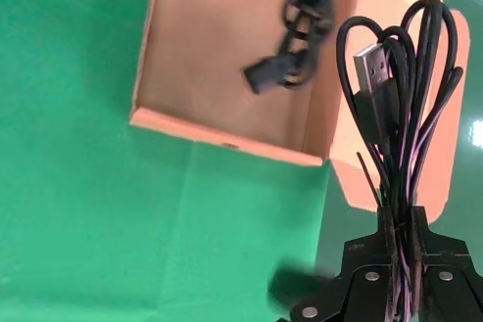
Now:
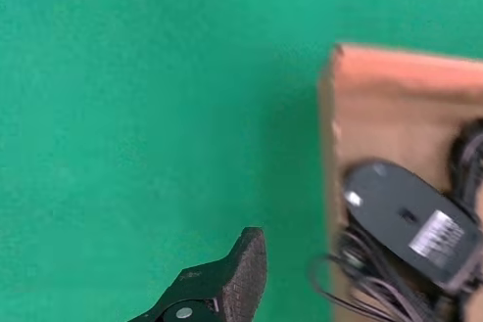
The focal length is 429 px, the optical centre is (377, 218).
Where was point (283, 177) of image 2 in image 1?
out of view
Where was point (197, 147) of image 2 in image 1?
out of view
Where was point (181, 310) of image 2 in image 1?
on the gripper
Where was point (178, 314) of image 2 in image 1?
on the gripper
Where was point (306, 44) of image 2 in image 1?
out of view
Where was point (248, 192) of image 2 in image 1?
out of view
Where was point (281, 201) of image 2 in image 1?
out of view
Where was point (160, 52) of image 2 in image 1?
out of view
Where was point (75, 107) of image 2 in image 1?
out of view
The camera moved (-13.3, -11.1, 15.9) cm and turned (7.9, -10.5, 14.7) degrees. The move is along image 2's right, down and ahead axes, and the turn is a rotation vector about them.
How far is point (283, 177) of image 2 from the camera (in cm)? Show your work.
Match in image 1: out of view, so can't triangulate
Estimated depth ≈ 28.2 cm
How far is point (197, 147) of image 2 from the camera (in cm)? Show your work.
Match in image 1: out of view, so can't triangulate
Estimated depth ≈ 26.7 cm
